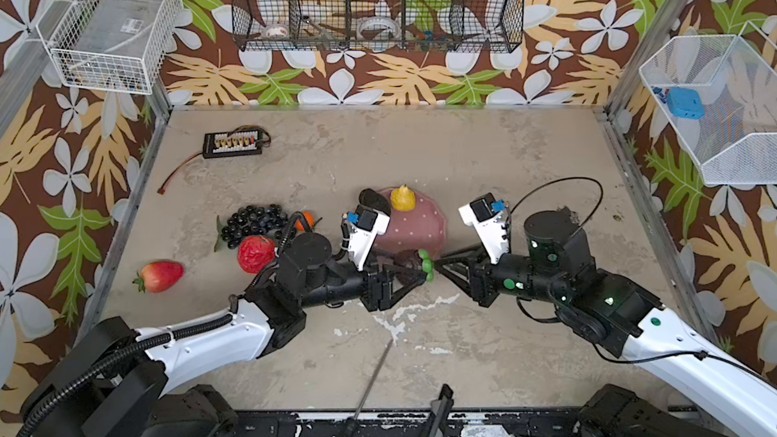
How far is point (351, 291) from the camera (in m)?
0.694
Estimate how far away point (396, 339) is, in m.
0.862
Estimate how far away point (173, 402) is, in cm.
57.3
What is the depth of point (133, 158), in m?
1.122
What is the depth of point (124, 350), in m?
0.473
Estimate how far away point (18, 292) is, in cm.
73.3
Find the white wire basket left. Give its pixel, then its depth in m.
(110, 27), 0.863 m
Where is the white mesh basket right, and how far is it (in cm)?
(739, 110), 84.1 cm
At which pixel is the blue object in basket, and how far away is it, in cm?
(685, 103), 87.5 cm
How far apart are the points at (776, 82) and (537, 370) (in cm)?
61.6
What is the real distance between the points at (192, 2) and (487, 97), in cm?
76.0
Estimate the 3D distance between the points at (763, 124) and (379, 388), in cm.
79.0
